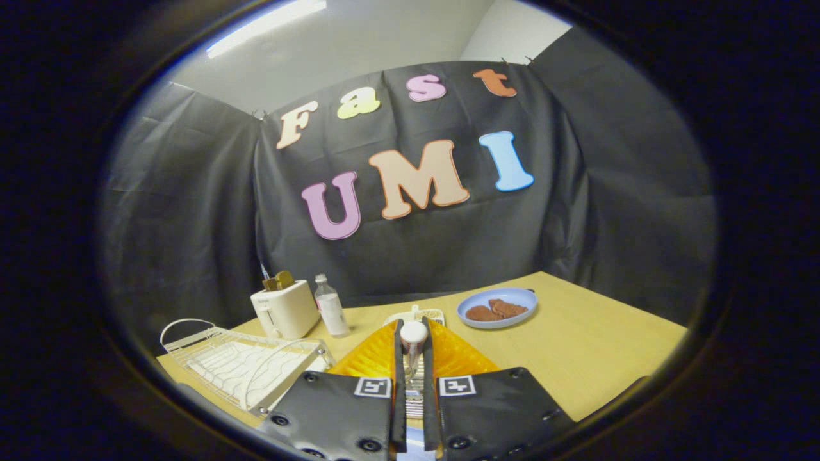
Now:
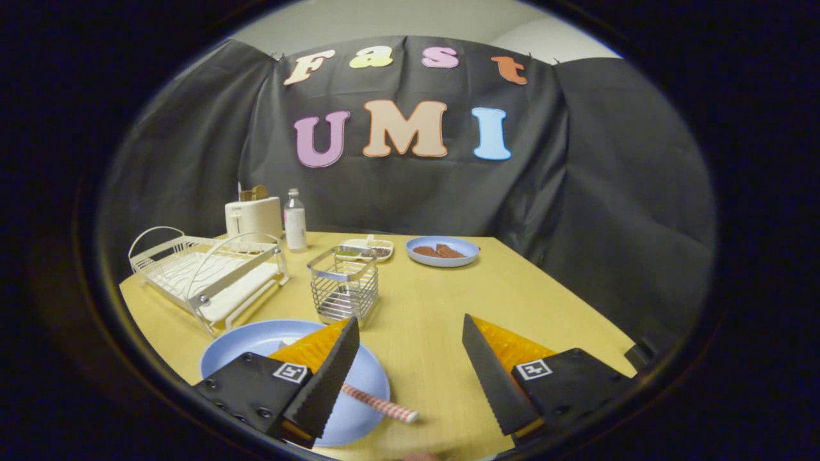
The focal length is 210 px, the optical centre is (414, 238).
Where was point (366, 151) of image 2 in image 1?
[386, 213]
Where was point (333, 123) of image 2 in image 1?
[342, 187]
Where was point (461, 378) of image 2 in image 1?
out of view
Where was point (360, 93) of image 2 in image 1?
[360, 148]
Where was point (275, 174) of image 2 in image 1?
[297, 251]
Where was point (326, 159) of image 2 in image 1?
[346, 228]
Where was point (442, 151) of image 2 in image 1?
[464, 194]
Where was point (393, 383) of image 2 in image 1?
out of view
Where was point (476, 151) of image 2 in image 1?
[498, 184]
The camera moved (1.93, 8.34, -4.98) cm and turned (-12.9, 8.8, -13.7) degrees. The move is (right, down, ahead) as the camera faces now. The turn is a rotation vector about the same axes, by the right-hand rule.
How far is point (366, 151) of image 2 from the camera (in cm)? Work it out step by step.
Same point in image 1: (386, 213)
Lens distortion: too large to triangulate
Depth ≈ 79.5 cm
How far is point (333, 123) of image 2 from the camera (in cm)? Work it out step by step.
Same point in image 1: (342, 187)
Lens distortion: too large to triangulate
Depth ≈ 75.7 cm
